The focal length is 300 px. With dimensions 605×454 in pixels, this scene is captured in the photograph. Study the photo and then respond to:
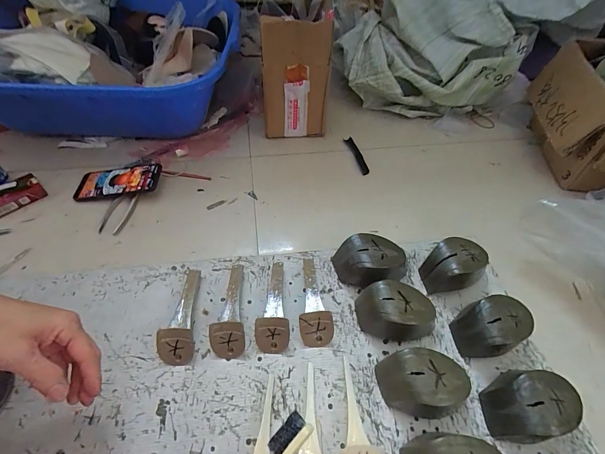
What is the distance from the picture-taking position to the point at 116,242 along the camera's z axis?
538 millimetres

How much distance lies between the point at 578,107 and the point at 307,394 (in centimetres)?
75.1

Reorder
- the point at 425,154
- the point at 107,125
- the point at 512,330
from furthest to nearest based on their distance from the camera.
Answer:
the point at 425,154 → the point at 107,125 → the point at 512,330

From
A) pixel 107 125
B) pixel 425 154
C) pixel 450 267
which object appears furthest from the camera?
pixel 425 154

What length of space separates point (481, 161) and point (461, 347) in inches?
19.14

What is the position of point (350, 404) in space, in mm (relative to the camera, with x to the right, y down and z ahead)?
(63, 232, 397)

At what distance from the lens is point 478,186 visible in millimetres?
710

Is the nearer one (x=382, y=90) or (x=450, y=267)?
(x=450, y=267)

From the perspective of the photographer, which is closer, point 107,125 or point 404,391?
point 404,391

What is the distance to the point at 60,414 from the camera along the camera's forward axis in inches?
14.95

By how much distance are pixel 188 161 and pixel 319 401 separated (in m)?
0.540

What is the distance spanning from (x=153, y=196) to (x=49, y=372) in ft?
1.219

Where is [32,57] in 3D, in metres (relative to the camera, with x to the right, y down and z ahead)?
(-0.501, -0.315, 0.562)

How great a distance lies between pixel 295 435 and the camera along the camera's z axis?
0.876ft

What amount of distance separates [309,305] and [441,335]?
204 millimetres

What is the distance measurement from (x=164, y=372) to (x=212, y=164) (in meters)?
0.430

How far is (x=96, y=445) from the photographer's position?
0.361m

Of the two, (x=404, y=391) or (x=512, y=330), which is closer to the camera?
(x=404, y=391)

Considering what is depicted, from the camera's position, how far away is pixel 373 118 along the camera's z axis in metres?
0.824

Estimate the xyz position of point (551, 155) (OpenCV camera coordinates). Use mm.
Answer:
(547, -156, 665)

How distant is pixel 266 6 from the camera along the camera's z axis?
1.035 m

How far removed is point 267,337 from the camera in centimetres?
42.7

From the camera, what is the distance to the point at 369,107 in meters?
0.843
